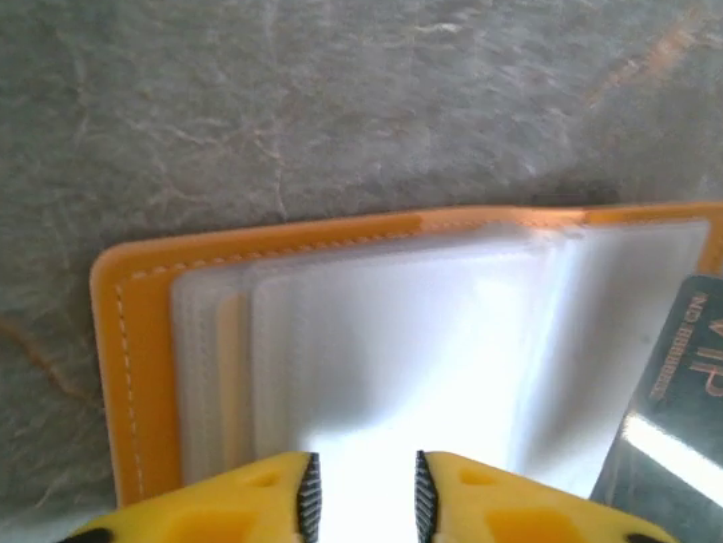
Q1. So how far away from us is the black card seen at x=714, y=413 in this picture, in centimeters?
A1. 10.3 cm

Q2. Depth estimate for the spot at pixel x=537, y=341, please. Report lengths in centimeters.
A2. 12.0 cm

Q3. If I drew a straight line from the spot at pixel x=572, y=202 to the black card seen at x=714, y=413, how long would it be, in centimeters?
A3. 5.6 cm

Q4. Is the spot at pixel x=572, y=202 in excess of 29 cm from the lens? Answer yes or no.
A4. no

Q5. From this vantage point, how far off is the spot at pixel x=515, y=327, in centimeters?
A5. 11.2 cm

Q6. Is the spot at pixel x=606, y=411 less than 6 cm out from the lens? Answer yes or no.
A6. no

